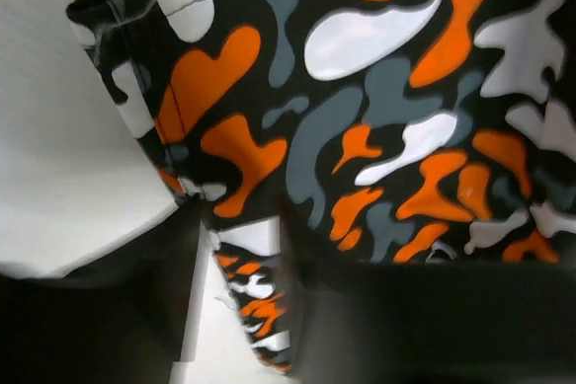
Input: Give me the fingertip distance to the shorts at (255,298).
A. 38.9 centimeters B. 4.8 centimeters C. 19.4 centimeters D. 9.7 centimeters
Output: D.
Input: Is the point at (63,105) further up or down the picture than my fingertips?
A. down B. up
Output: B.
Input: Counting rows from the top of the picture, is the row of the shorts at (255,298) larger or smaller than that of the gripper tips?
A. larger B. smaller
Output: A.
